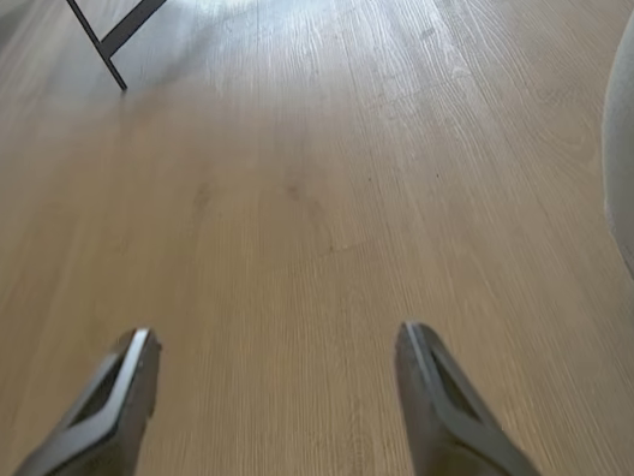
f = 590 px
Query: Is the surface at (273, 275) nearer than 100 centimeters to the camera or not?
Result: Yes.
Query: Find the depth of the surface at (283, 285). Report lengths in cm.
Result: 76.5 centimeters.
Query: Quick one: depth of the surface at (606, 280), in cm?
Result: 61.6 centimeters.
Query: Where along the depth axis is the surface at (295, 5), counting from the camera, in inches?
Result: 52.4 inches.
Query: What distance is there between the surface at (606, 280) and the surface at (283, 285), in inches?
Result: 14.4 inches.
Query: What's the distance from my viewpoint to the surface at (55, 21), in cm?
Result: 195.3 centimeters.
